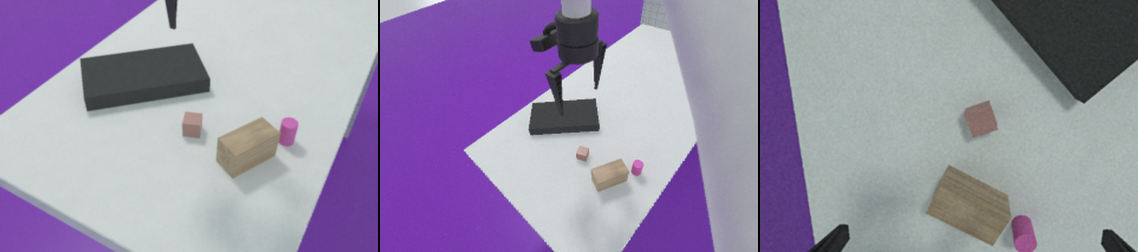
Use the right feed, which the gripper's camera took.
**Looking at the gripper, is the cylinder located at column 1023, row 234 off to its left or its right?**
Right

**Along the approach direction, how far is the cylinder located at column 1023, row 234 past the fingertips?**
18.0 centimeters

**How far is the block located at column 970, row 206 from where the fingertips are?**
19.5 centimeters

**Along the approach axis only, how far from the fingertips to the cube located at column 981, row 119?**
19.4 centimeters

